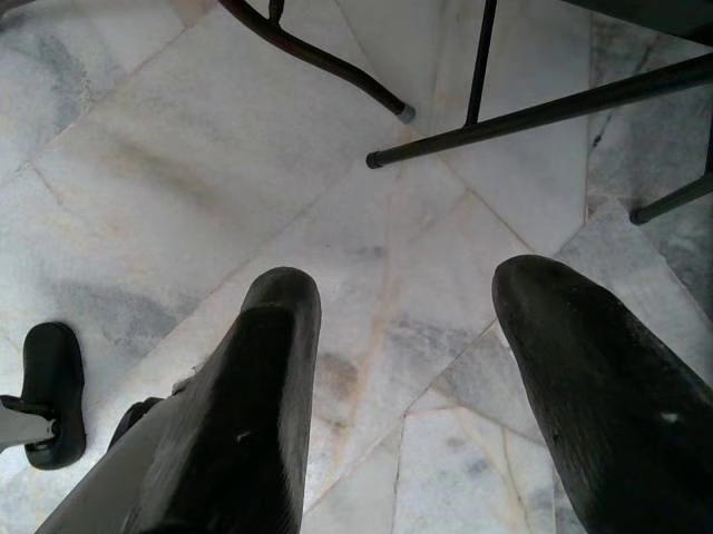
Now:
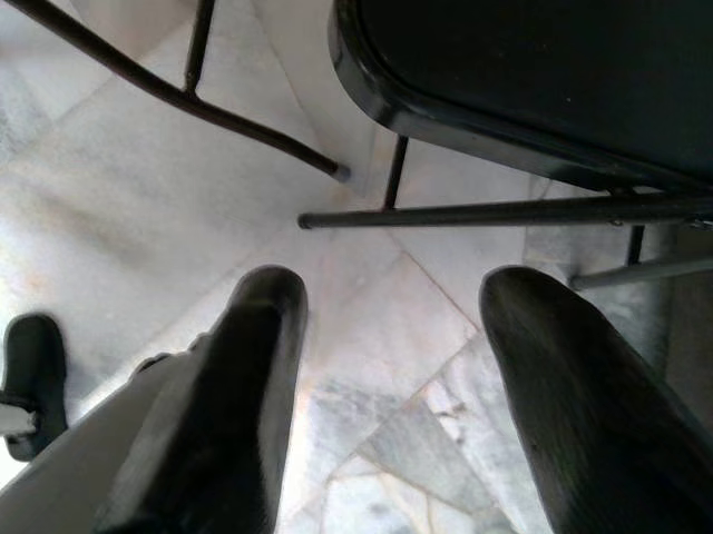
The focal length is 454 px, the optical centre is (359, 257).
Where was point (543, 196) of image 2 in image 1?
[600, 133]
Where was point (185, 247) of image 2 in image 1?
[258, 189]
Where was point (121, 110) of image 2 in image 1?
[193, 60]
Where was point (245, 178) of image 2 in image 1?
[313, 121]
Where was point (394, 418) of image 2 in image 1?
[467, 352]
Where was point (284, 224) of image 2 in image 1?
[352, 164]
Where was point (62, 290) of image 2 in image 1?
[141, 233]
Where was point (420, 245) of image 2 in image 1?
[484, 182]
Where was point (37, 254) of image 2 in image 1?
[116, 198]
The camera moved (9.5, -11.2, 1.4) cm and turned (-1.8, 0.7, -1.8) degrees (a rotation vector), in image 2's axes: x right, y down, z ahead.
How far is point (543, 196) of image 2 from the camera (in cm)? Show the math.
Match in image 1: (600, 133)
Lens distortion: small
Without the rotation = (600, 133) rotated by (1.8, -0.7, 1.8) degrees = (599, 126)
Parallax in y = 126 - 196 = -70 px
Pixels from centre = 126 - 257 = -131 px
Depth = (focal length * move down - pixels from centre * move ahead) / parallax = (454 * (-11.2) - (-131) * 1.4) / (-70) = (-5084.8 - (-183.4)) / (-70) = -4901.4 / (-70) = 70.0 cm
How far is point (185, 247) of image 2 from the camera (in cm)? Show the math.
Match in image 1: (258, 189)
Lens distortion: small
Without the rotation = (258, 189) rotated by (1.8, -0.7, 1.8) degrees = (254, 171)
Parallax in y = 171 - 247 = -76 px
Pixels from centre = 171 - 257 = -86 px
Depth = (focal length * move down - pixels from centre * move ahead) / parallax = (454 * (-11.2) - (-86) * 1.4) / (-76) = (-5084.8 - (-120.4)) / (-76) = -4964.4 / (-76) = 65.3 cm
